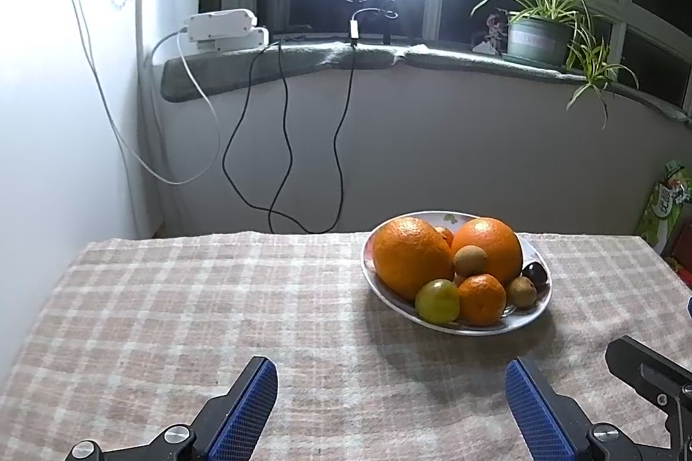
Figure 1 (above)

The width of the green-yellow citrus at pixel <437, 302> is 3.2 cm.
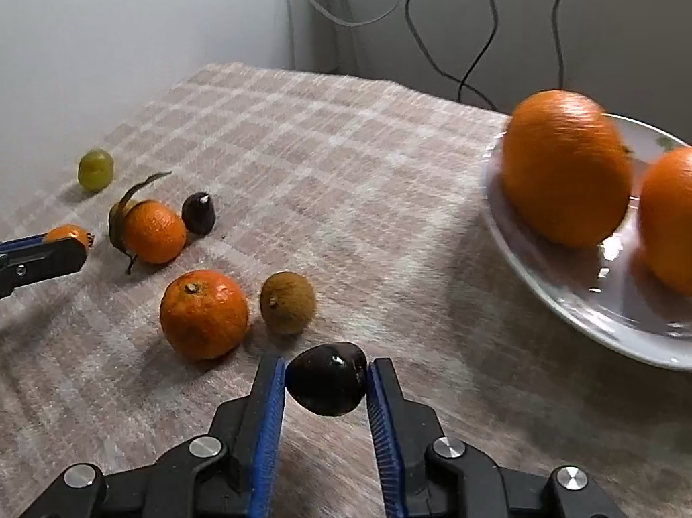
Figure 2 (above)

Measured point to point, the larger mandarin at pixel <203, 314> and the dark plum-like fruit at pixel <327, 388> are 6.9 cm apart.
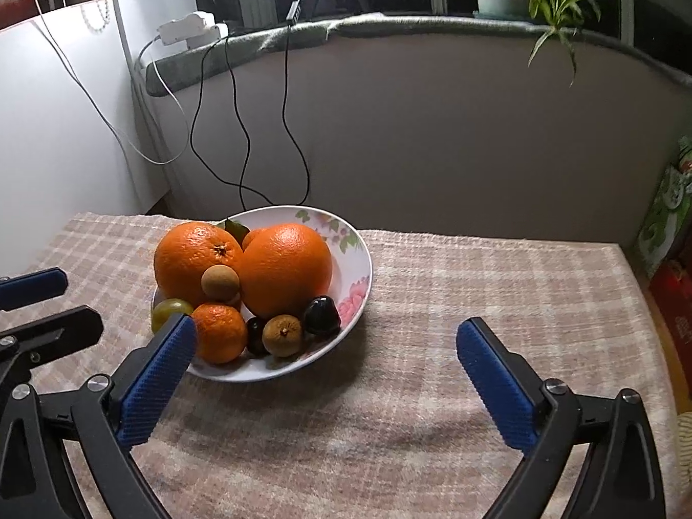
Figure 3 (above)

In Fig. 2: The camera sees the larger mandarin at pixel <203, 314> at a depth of 16.3 cm.
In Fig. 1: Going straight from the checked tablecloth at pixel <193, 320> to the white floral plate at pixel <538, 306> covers 30.0 cm.
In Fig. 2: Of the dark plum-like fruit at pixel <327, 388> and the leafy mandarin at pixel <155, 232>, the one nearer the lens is the dark plum-like fruit.
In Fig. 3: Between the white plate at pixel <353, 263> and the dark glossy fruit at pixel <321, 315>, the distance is 6.5 cm.
